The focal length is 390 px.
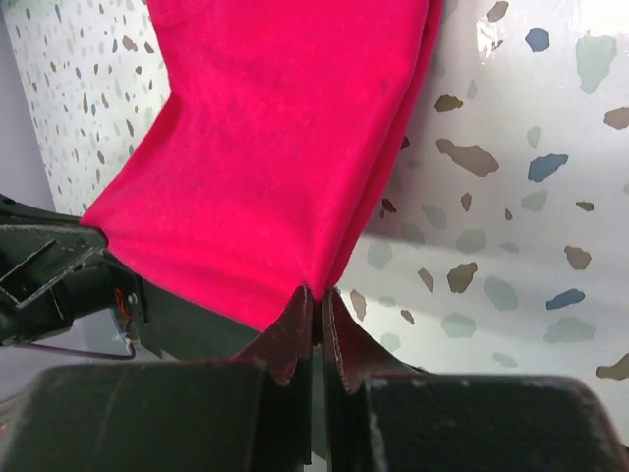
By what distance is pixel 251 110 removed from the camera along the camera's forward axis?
0.799 ft

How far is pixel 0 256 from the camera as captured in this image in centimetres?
27.1

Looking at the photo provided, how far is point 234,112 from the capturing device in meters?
0.253

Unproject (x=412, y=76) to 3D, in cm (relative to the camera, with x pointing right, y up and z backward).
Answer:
(4.0, 7.3, -17.0)

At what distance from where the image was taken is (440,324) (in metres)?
0.210

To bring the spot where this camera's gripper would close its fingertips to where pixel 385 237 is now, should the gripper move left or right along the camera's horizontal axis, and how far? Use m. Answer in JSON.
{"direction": "right", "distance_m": 0.037}

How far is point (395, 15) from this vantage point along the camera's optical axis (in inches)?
6.81

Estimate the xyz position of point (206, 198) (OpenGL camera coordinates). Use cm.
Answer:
(-6.7, 2.5, -22.3)

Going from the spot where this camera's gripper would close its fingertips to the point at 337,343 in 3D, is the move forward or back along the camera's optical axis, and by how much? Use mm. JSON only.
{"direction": "back", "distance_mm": 65}

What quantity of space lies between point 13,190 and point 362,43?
29.24 inches

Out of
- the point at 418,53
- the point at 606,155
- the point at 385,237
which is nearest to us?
the point at 606,155

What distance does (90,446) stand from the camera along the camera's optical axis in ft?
0.097

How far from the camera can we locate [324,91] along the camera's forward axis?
20.6 cm

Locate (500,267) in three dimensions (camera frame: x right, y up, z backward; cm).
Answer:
(8.3, -1.2, -18.0)

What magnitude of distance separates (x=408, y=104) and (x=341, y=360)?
135 mm

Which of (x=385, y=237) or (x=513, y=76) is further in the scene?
(x=385, y=237)

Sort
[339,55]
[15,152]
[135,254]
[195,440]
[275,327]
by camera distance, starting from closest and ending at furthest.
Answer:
[195,440], [275,327], [339,55], [135,254], [15,152]

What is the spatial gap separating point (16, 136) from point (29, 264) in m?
0.535

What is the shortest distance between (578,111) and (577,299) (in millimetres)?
76

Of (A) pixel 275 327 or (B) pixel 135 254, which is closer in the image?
(A) pixel 275 327

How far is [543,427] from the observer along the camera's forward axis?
30mm

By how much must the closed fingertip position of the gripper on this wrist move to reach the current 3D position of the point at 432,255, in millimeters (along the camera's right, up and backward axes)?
(59, 11, -53)

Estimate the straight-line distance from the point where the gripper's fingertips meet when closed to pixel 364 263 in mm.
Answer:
91

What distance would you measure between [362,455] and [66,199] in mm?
748

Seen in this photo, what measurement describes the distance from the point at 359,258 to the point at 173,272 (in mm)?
108

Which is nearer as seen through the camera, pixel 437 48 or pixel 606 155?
pixel 606 155

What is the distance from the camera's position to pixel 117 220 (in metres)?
0.260
